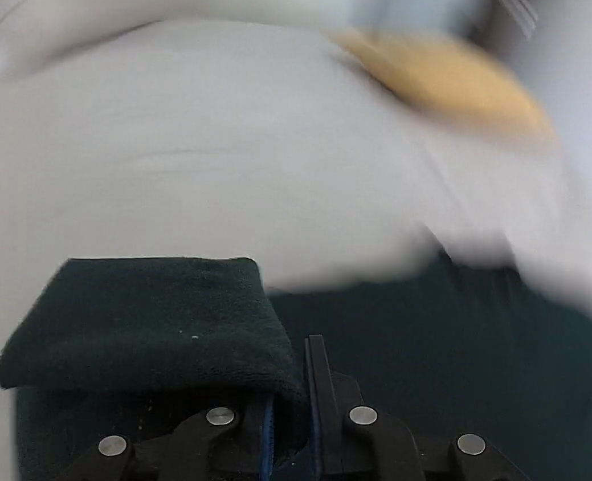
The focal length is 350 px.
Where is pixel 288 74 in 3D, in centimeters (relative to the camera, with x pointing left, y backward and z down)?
(1.6, -67.7, -34.7)

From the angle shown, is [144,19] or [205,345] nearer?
[205,345]

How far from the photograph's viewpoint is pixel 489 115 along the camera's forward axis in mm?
575

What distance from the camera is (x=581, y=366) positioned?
208 mm

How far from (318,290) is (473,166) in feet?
1.249

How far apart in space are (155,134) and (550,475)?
523mm

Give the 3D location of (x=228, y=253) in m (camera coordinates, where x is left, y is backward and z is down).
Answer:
(0.054, -0.275, 0.010)

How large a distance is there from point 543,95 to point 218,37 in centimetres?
191.1

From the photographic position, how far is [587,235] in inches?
16.55

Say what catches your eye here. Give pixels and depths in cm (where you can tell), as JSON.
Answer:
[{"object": "yellow pillow", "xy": [448, 82], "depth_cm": 55.4}, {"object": "dark green sweater", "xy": [152, 327]}]

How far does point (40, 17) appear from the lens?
58.2 cm

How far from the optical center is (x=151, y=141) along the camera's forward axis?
1.290ft

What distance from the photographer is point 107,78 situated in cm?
56.3

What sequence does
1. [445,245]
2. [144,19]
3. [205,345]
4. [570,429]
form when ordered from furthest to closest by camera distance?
[144,19] → [445,245] → [570,429] → [205,345]

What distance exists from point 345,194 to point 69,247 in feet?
0.889

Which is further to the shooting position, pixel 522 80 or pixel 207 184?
pixel 522 80

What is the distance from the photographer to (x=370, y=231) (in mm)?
325

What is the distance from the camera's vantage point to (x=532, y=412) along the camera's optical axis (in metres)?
0.179
